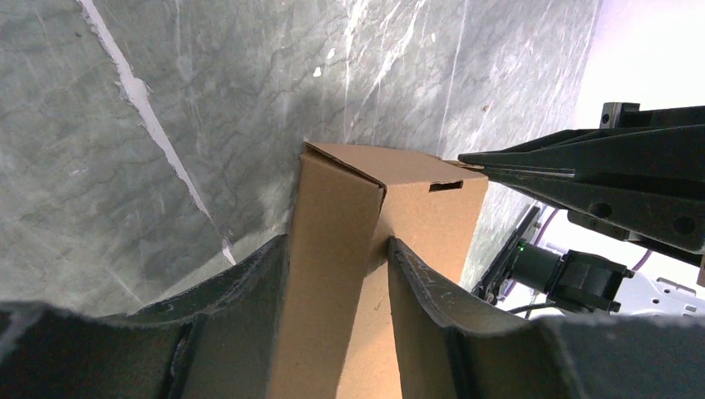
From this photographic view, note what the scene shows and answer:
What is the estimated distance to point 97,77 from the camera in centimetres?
9.7

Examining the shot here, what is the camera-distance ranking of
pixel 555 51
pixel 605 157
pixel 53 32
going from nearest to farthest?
pixel 53 32 < pixel 605 157 < pixel 555 51

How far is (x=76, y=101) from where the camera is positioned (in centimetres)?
9.5

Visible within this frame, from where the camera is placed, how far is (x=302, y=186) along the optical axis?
0.534 ft

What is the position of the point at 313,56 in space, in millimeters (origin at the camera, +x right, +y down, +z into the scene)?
(-16, -60, 149)

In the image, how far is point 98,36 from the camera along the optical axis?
0.308 ft

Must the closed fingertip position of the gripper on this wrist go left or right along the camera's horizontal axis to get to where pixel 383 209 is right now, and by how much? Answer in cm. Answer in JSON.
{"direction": "right", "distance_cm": 1.8}

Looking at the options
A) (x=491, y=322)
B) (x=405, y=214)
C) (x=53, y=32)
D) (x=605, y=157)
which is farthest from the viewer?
(x=605, y=157)

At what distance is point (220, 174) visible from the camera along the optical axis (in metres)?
0.135

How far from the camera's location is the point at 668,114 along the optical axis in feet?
0.563

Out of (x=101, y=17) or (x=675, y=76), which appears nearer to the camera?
(x=101, y=17)

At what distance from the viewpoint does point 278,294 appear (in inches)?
5.06

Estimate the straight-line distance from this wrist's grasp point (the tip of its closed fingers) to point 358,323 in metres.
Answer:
0.036

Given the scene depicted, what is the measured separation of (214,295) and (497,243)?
1.545 ft

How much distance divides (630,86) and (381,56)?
0.588 metres

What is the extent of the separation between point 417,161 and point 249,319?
0.126 metres

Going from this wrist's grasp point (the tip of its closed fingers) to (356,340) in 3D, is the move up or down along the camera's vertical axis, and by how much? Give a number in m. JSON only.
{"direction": "down", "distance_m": 0.043}

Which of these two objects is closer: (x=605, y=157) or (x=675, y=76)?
(x=605, y=157)

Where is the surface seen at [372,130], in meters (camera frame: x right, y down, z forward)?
(0.011, -0.039, 0.196)

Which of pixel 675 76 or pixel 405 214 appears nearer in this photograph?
pixel 405 214

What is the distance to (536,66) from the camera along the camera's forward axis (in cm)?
36.8

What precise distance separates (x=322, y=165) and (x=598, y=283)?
46.7cm

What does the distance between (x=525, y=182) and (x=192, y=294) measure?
179mm

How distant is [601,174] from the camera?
176mm

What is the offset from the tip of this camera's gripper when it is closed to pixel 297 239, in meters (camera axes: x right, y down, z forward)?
(-0.020, 0.001, 0.021)

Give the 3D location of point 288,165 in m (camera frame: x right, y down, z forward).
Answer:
(-0.028, -0.016, 0.159)
